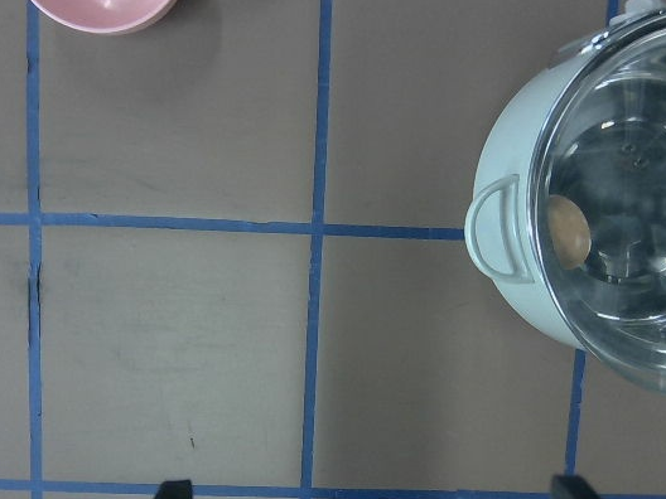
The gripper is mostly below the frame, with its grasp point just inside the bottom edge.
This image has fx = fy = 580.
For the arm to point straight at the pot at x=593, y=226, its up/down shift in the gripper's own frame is 2.7 in up.
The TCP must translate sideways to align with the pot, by 8.2 in right.
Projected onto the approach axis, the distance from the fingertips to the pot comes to 12.7 in.
